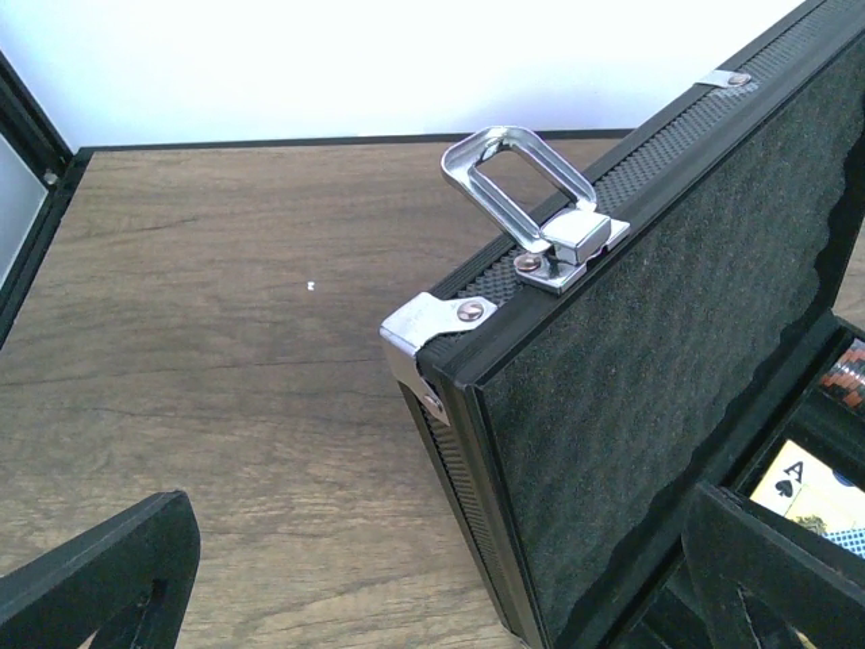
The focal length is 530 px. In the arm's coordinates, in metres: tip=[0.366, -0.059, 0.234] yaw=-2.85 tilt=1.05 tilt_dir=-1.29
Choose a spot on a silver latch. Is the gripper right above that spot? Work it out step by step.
Silver latch: at (577, 235)
Spot straight below the gripper: (438, 636)
Gap right in the picture ≈ 0.029 m
Gap up in the picture ≈ 0.053 m
Picture right, in the arm's axes = (cos(yaw), sin(yaw)) = (cos(-2.85), sin(-2.85)) = (-0.958, -0.287)
Picture up, in the arm's axes = (-sin(yaw), cos(yaw)) = (0.287, -0.958)
Move = gap right * picture right + gap up * picture up = 0.029 * (-0.958, -0.287) + 0.053 * (0.287, -0.958) = (-0.013, -0.059) m
New position = tip + move = (0.366, -0.059) + (-0.013, -0.059) = (0.353, -0.118) m
Distance to move = sqrt((-0.013)^2 + (-0.059)^2) = 0.060 m
Lined up (within 0.02 m)? 0.060 >= 0.02, so no
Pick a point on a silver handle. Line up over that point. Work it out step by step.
Silver handle: at (461, 161)
Spot straight below the gripper: (438, 636)
Gap right in the picture ≈ 0.006 m
Gap up in the picture ≈ 0.075 m
Picture right, in the arm's axes = (cos(yaw), sin(yaw)) = (cos(-2.85), sin(-2.85)) = (-0.958, -0.287)
Picture up, in the arm's axes = (-sin(yaw), cos(yaw)) = (0.287, -0.958)
Move = gap right * picture right + gap up * picture up = 0.006 * (-0.958, -0.287) + 0.075 * (0.287, -0.958) = (0.016, -0.074) m
New position = tip + move = (0.366, -0.059) + (0.016, -0.074) = (0.382, -0.133) m
Distance to move = sqrt(0.016^2 + (-0.074)^2) = 0.076 m
Lined up already (within 0.02 m)? 0.076 >= 0.02, so no
